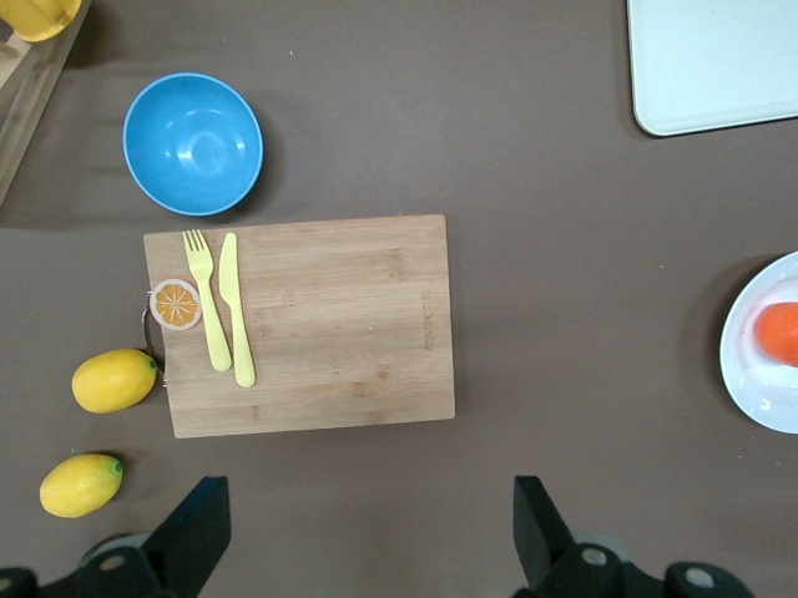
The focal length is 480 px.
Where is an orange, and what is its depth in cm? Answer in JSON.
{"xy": [176, 310], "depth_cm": 52.9}
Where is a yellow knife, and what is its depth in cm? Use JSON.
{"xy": [228, 262], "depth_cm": 52.4}
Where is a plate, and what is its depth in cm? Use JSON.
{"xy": [763, 385], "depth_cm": 58.2}
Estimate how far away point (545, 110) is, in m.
0.526
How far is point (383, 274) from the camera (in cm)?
53.6
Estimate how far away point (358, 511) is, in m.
0.595
